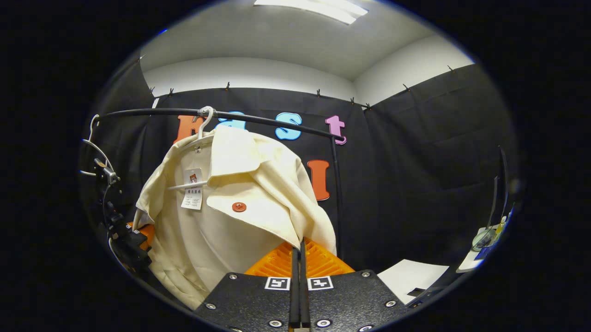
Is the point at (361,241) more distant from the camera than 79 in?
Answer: no
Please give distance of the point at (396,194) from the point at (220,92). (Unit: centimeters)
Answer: 176.4
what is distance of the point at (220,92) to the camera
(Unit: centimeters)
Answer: 94.4
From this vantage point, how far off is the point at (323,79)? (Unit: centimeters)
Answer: 190.8
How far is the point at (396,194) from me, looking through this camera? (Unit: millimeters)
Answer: 1025
